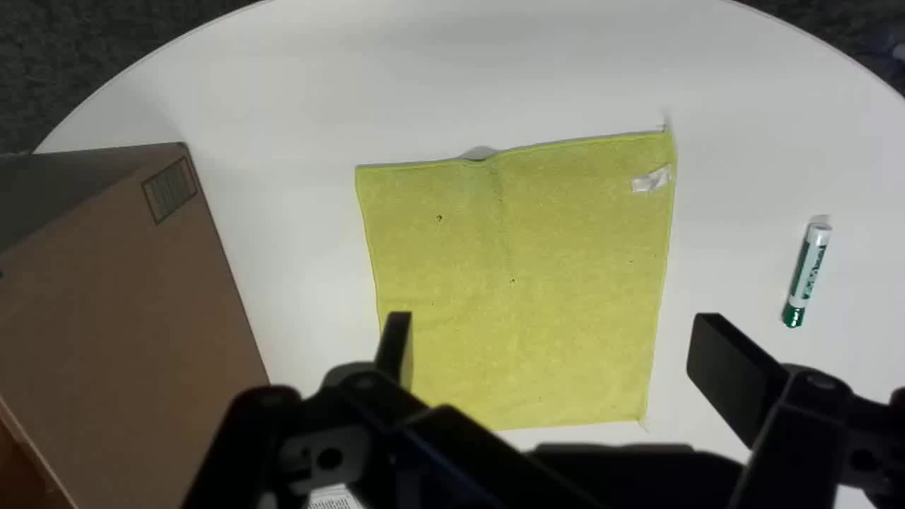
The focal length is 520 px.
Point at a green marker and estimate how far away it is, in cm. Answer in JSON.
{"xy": [808, 275], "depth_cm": 53.9}
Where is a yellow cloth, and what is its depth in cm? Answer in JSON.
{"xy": [524, 283], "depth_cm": 55.8}
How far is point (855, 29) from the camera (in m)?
1.072
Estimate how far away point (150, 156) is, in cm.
46.3
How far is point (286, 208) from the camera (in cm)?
52.9
